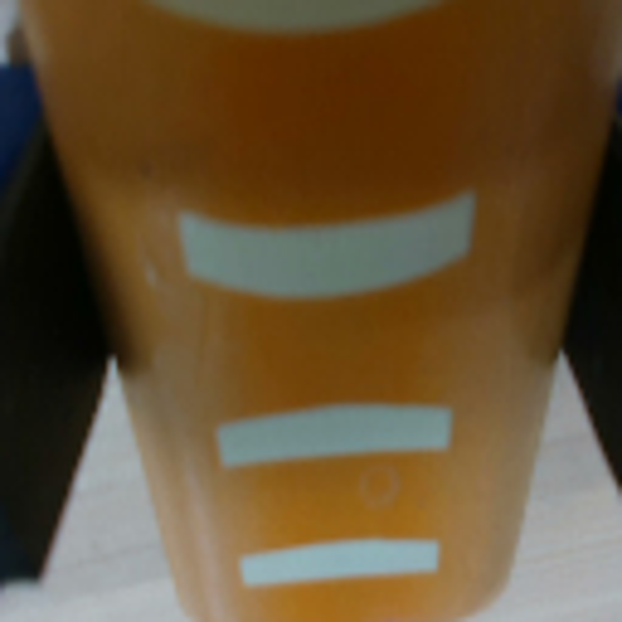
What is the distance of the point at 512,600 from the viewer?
11.4cm

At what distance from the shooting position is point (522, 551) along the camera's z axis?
0.107 meters

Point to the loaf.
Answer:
(328, 318)
